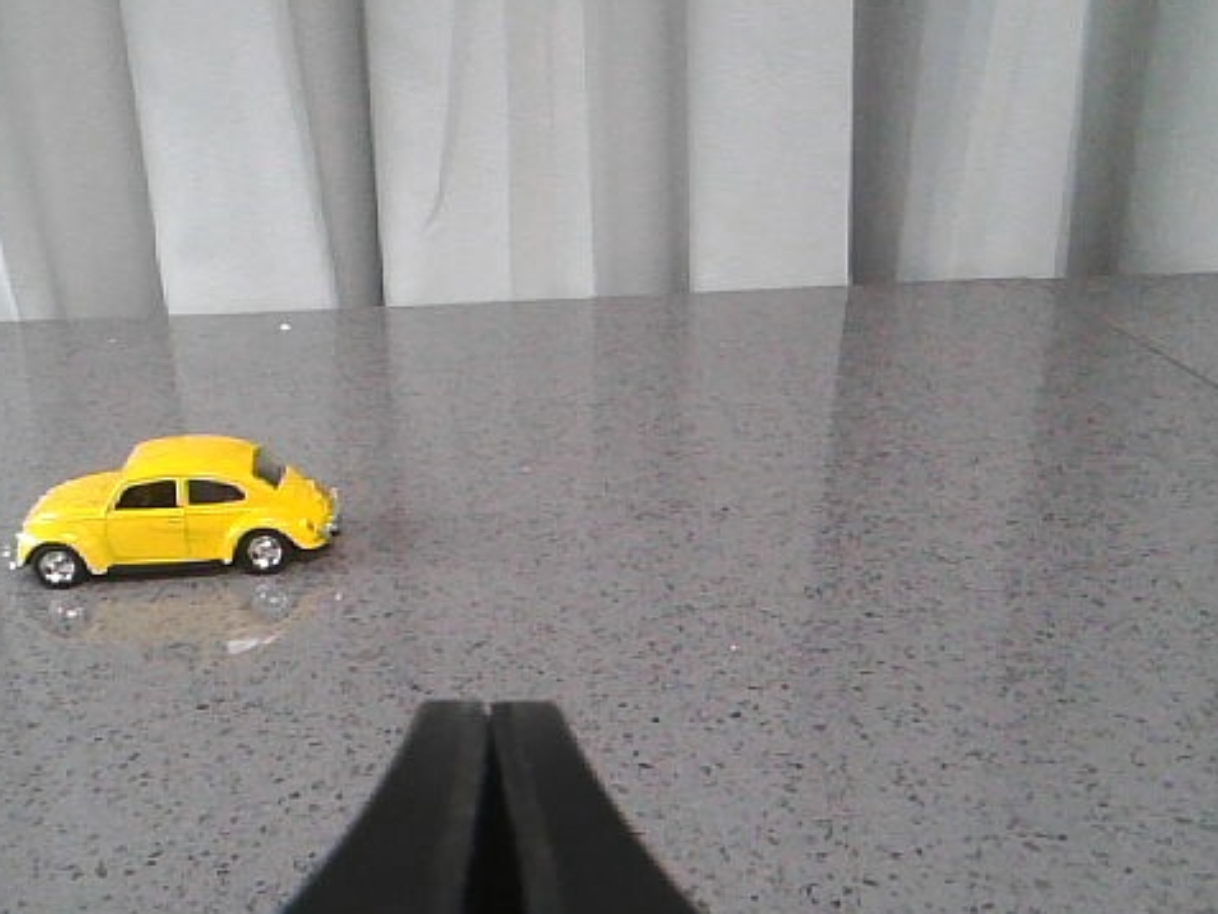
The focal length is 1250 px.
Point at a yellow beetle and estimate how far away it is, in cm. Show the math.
Location: (192, 499)
Opposite edges: (26, 519), (336, 496)
Apparent size = √((336 − 26)² + (519 − 496)²) = 311 px
Real size ≈ 10.4 cm
Distance = focal length × real size / apparent size = 1250 × 10.4 / 311 = 41.8 cm
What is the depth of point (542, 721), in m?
0.11
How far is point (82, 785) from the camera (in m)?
0.32
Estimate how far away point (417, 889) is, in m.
0.08
